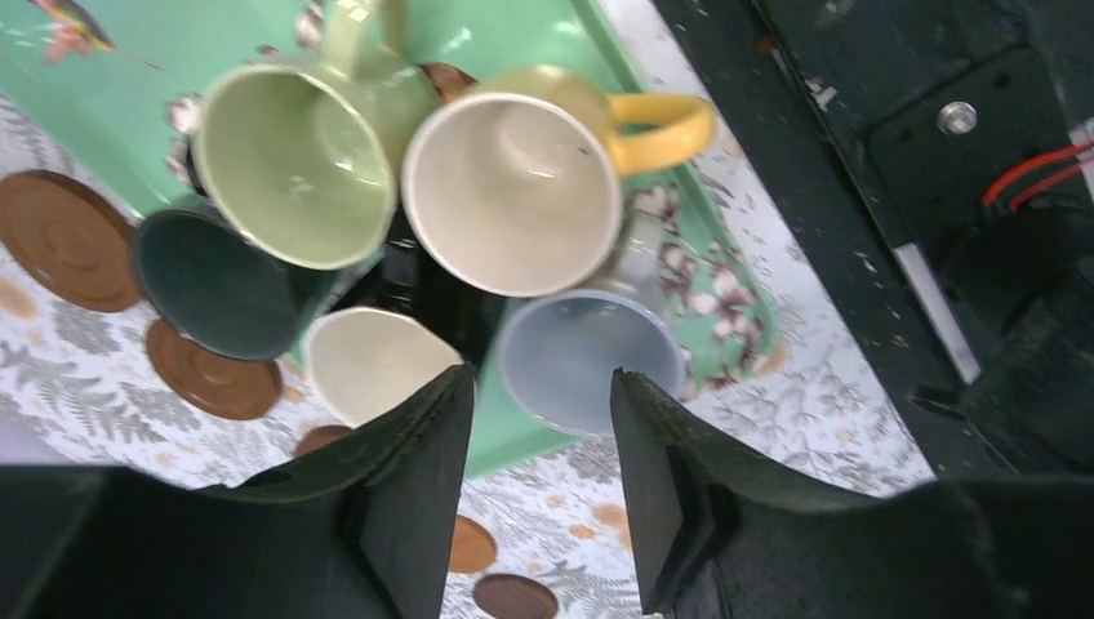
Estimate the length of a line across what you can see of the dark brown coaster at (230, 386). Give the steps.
Physical span ≈ 10.9 cm
Edge pixels: (146, 351), (275, 401)
Span in pixels = √((275 - 146)² + (401 - 351)²) = 138 px
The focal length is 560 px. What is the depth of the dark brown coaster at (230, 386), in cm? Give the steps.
Distance = focal length · physical span / span in pixels = 560 · 10.9 / 138 = 44.2 cm
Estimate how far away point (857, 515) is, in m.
0.041
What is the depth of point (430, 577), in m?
0.103
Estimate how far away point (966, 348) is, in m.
0.325
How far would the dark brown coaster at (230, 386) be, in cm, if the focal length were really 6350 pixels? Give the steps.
Distance = focal length · physical span / span in pixels = 6350 · 10.9 / 138 = 501.6 cm
